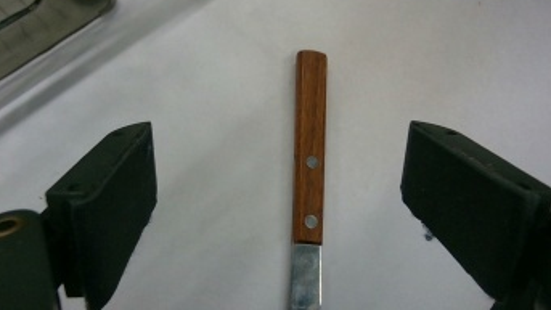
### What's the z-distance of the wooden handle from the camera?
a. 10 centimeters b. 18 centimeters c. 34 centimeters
b

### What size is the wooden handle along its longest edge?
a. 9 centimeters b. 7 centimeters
a

